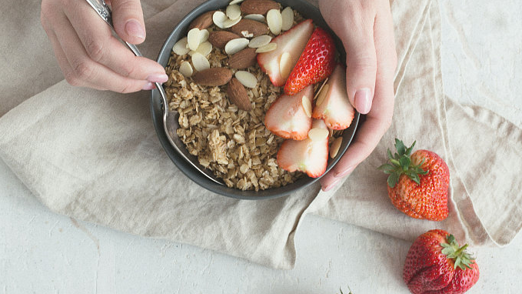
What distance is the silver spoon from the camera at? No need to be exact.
~44 cm

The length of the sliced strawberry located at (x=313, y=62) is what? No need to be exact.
~5 cm

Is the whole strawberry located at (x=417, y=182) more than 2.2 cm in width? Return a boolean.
True

